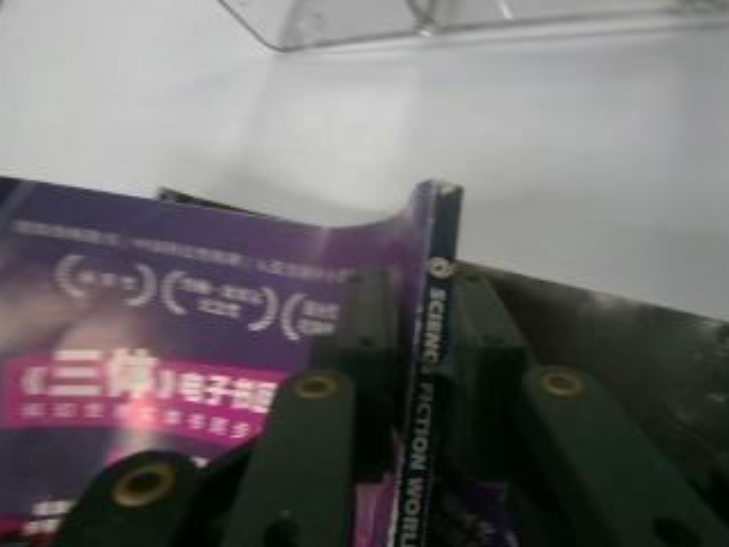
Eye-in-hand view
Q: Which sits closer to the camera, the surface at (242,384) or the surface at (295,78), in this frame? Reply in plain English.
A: That's the surface at (242,384).
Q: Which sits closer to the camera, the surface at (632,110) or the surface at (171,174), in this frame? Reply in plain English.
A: That's the surface at (632,110).
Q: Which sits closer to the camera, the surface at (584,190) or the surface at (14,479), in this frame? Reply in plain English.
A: That's the surface at (584,190).
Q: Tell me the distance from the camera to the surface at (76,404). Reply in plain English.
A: Depth: 14.9 cm.
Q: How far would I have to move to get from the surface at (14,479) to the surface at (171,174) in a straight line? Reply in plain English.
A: It comes to 13.9 cm.
